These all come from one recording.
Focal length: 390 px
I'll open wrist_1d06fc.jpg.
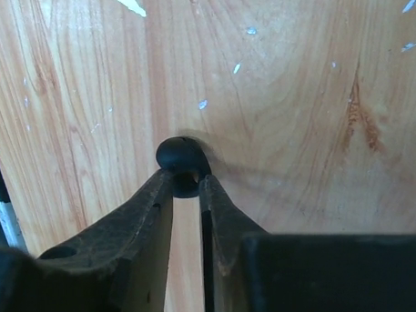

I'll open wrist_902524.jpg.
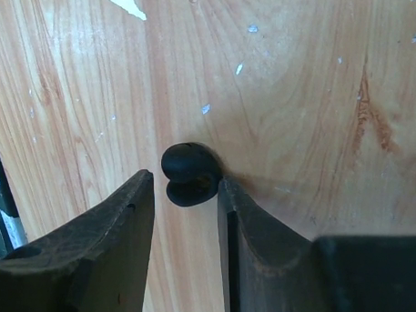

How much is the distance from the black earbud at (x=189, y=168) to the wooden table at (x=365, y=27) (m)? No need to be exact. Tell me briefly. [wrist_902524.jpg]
approx 0.08 metres
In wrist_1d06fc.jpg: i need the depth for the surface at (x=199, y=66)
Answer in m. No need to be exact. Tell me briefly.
0.14 metres.
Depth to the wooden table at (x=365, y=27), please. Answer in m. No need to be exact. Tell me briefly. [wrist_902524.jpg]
Roughly 0.10 metres from the viewpoint.
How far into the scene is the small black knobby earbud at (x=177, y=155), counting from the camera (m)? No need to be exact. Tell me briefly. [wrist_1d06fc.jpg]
0.16 metres or so.
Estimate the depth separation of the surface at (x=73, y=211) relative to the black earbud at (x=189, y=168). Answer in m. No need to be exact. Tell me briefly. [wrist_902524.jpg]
Just about 0.07 metres.
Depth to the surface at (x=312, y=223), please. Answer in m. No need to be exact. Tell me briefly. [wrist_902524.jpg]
Approximately 0.14 metres.
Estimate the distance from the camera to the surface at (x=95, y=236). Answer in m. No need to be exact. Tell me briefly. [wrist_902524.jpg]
0.09 metres or so.
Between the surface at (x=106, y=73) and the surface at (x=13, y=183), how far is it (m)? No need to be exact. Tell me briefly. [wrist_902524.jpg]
~0.12 metres
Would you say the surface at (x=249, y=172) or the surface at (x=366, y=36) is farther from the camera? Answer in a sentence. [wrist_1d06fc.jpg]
It's the surface at (x=249, y=172).
